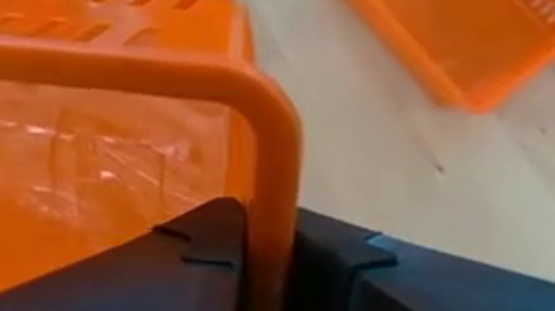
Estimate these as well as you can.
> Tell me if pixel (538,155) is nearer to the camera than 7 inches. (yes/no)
no
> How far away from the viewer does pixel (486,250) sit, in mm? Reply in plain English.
Relative to the camera, pixel (486,250) sits at a depth of 404 millimetres.
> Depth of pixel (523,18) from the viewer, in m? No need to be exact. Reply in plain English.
The camera is separated from pixel (523,18) by 0.43 metres.
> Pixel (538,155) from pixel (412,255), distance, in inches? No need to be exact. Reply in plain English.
The 3D distance between pixel (538,155) and pixel (412,255) comes to 15 inches.
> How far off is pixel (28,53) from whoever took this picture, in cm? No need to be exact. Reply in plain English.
Pixel (28,53) appears at a camera distance of 7 centimetres.
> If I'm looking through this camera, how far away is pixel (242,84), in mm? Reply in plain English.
Seen from the camera, pixel (242,84) lies at a depth of 74 millimetres.
